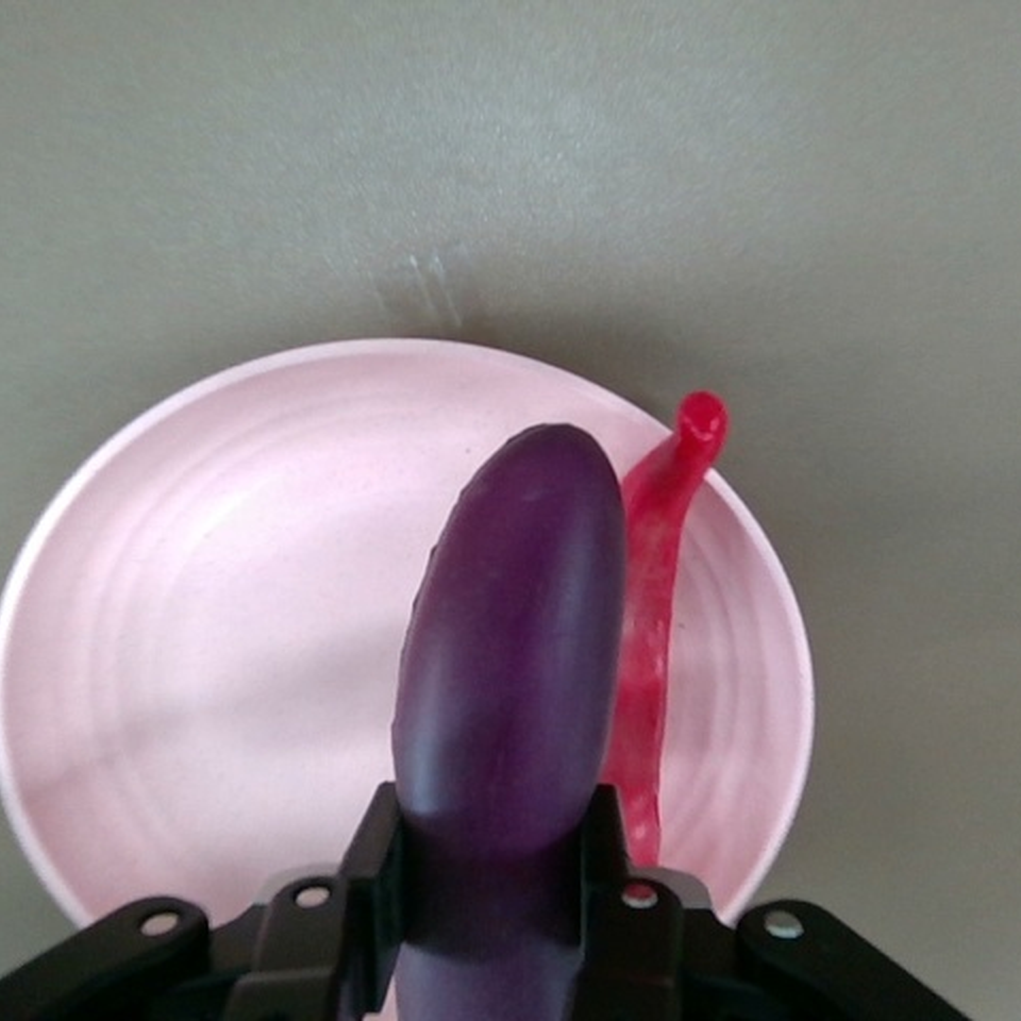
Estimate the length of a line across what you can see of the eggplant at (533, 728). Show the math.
True span ~ 3.7 cm
Edge pixels: (396, 711), (607, 738)
Span in pixels = sqrt((607 - 396)**2 + (738 - 711)**2) = 213 px
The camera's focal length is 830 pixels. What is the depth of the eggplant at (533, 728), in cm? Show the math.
Distance = focal length * true span / span in pixels = 830 * 3.7 / 213 = 14.4 cm
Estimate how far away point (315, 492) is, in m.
0.206
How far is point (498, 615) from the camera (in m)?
0.137
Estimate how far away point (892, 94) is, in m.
0.196
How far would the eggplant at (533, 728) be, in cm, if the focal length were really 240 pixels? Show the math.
Distance = focal length * true span / span in pixels = 240 * 3.7 / 213 = 4.2 cm
